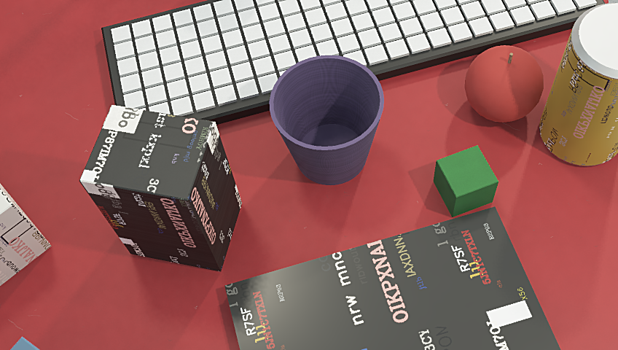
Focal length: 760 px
If I'm looking through this camera, how far away is the cup at <328, 116>? Roughly is fine. Answer: 62 cm
If I'm looking through this camera, how far away is the box at <164, 186>? Roughly is fine. Answer: 48 cm
If I'm looking through this camera, how far away is the cube at <465, 181>? Roughly is fine. Answer: 56 cm
